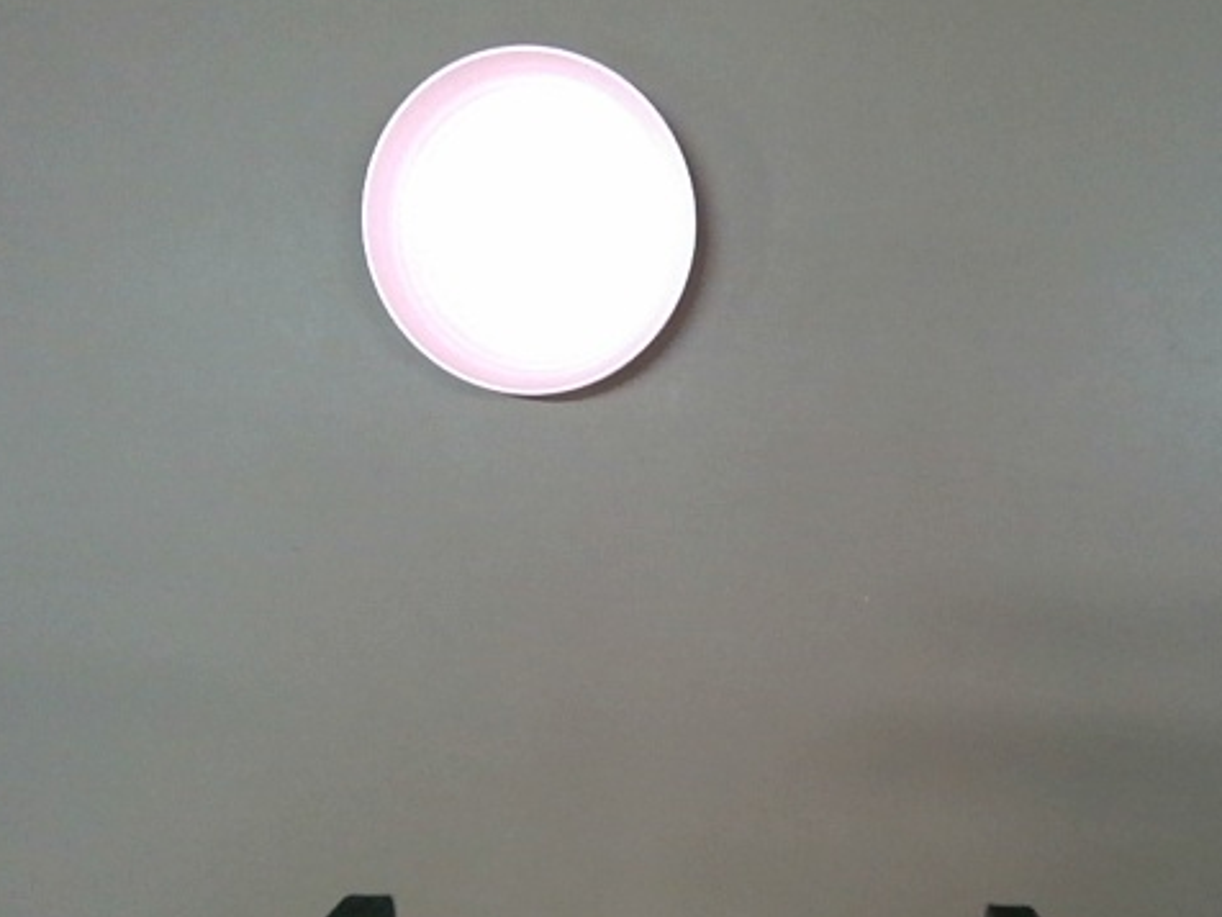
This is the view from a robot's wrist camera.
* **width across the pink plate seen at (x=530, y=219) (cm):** 19.8
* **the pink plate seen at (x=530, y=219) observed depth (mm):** 597
